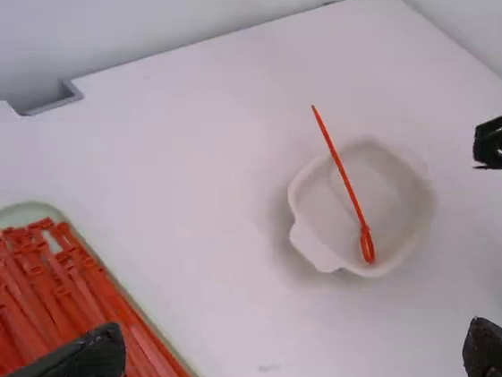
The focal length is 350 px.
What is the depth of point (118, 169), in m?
0.360
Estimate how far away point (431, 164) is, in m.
0.538
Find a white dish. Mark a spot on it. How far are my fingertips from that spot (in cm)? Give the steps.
Where the fingertips would meet: pixel (295, 338), depth ≈ 9.5 cm
White dish: pixel (395, 195), depth ≈ 46.3 cm
Ahead = object depth - fingertip depth = 46.3 - 9.5 = 36.8 cm
Right of the fingertips ≈ 13.3 cm
Down from the fingertips ≈ -5.6 cm
Straight-line distance = sqrt(ahead^2 + right^2 + down^2) = sqrt(36.8^2 + 13.3^2 + (-5.6)^2) = 39.5 cm
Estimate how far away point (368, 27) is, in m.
0.705
